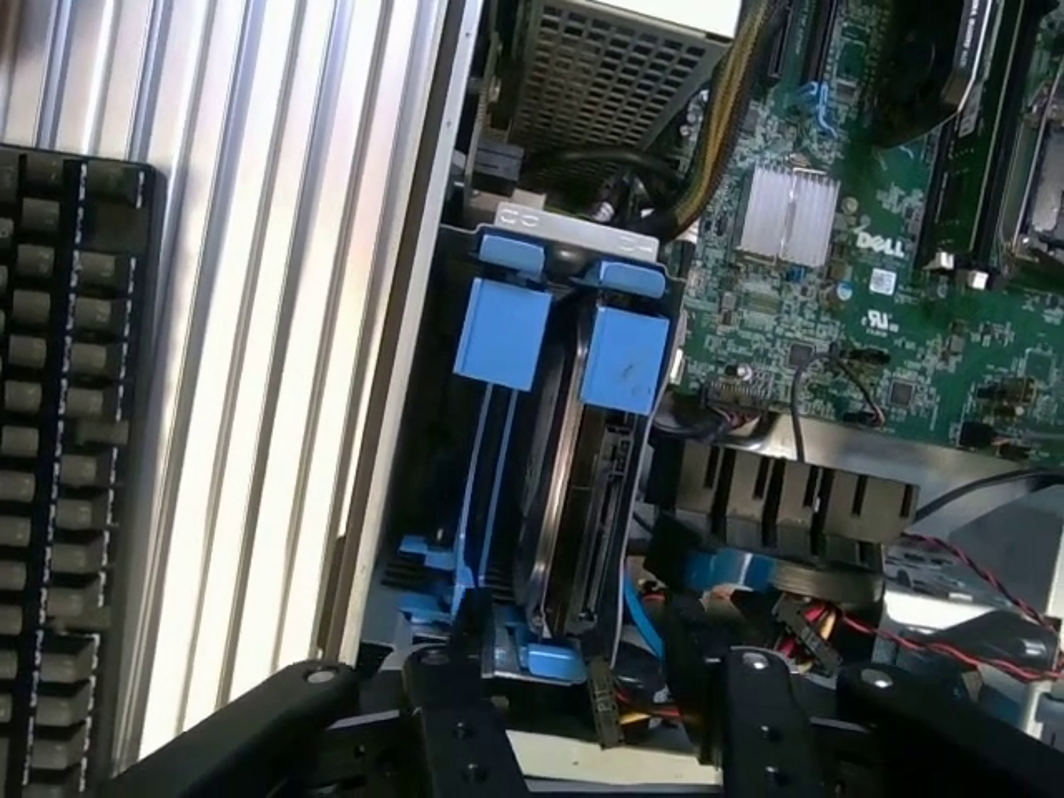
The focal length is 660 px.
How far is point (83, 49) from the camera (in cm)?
30.4
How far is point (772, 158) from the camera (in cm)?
32.0
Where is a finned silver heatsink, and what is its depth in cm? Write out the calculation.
Position in the image: (788, 220)
Endpoints: (781, 260), (798, 170)
Size in pixels = sqrt((798 - 781)**2 + (260 - 170)**2) = 92 px
Real size ~ 4.4 cm
Depth = focal length * real size / size in pixels = 660 * 4.4 / 92 = 31.6 cm
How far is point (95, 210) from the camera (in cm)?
28.2
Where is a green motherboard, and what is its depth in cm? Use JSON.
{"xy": [970, 356], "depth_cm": 33.7}
